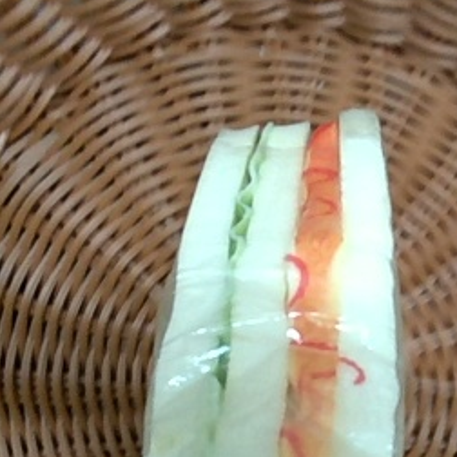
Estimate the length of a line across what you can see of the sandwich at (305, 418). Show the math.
Actual size ≈ 4.9 cm
Edges: (145, 418), (401, 418)
Size in the image = 401 - 145 = 256 px
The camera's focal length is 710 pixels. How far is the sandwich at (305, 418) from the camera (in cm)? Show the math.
Depth = focal length · actual size / size in the image = 710 · 4.9 / 256 = 13.6 cm
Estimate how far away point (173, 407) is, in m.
0.135
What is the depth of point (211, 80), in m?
0.216
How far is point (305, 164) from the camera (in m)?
0.161
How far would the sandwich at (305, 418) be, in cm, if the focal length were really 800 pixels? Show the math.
Depth = focal length · actual size / size in the image = 800 · 4.9 / 256 = 15.3 cm
